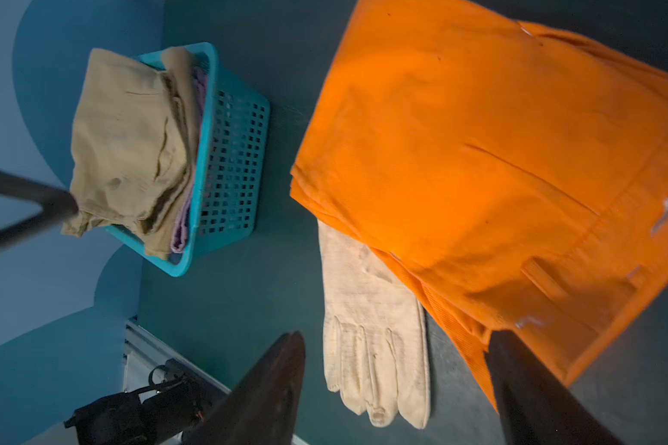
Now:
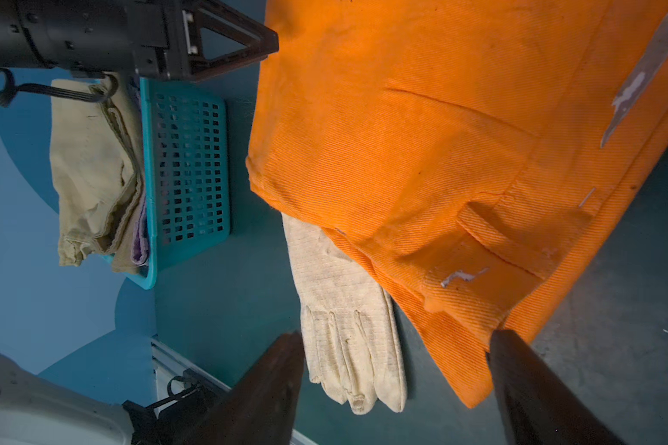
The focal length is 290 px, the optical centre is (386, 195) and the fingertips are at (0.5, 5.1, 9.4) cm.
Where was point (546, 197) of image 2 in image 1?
[600, 266]
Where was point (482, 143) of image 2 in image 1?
[549, 209]
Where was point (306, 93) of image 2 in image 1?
[376, 125]
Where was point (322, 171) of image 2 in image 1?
[387, 200]
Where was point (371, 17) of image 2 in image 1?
[456, 79]
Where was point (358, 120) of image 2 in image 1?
[432, 163]
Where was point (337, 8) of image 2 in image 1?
[422, 61]
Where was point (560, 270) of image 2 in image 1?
[611, 328]
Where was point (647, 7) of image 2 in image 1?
out of view
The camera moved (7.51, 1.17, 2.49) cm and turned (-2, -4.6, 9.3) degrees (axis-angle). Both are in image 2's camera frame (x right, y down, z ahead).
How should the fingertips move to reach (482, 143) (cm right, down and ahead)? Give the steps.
Same point in image 1: (549, 209)
Lens distortion: small
Without the rotation = (549, 209) rotated by (2, 4.6, -9.3) degrees = (580, 170)
Disparity in x = 580 - 482 = 98 px
Pixels from centre = 580 - 386 = 194 px
Depth = (focal length * move right - pixels from centre * move ahead) / disparity = (290 * 7.51 - 194 * 2.49) / 98 = (2177.9 - 483.06) / 98 = 1694.84 / 98 = 17.3 cm
Right of the camera ≈ 5.7 cm
Down from the camera ≈ -2.9 cm
Offset = (right, down, depth) - fingertips = (5.7, -2.9, 17.3) - (0.5, 5.1, 9.4) = (5.2, -8.0, 7.9) cm
Would the fingertips close on that exact spot? no
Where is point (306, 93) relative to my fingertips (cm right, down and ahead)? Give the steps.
Same point in image 1: (376, 125)
Lens distortion: small
Without the rotation = (376, 125) rotated by (2, 4.6, -9.3) degrees = (387, 115)
Disparity in x = 387 - 306 = 81 px
Pixels from centre = 387 - 386 = 1 px
Depth = (focal length * move right - pixels from centre * move ahead) / disparity = (290 * 7.51 - 1 * 2.49) / 81 = (2177.9 - 2.49) / 81 = 2175.41 / 81 = 26.9 cm
Right of the camera ≈ -7.5 cm
Down from the camera ≈ -8.9 cm
Offset = (right, down, depth) - fingertips = (-7.5, -8.9, 26.9) - (0.5, 5.1, 9.4) = (-8.0, -14.0, 17.5) cm
Would the fingertips close on that exact spot? no
